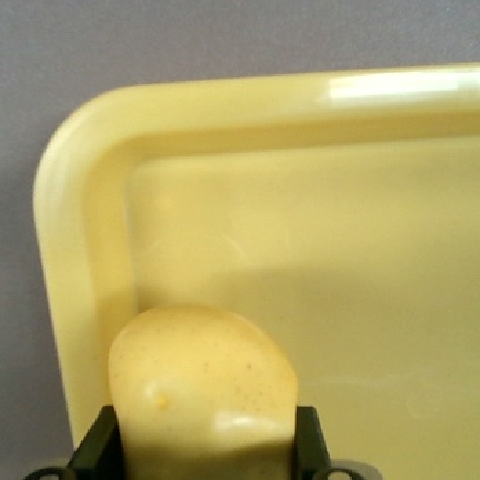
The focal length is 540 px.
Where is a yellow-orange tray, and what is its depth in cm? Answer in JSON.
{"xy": [75, 235], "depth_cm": 18.1}
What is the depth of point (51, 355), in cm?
19.9
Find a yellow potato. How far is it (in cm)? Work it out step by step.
Pixel: (202, 396)
Opposite edges: (123, 442), (293, 442)
Size in pixels = 293 - 123 = 170 px
True size ~ 4.3 cm
Distance from the camera = focal length * true size / size in pixels = 540 * 4.3 / 170 = 13.7 cm
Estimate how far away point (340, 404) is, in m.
0.22
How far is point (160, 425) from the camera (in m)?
0.13
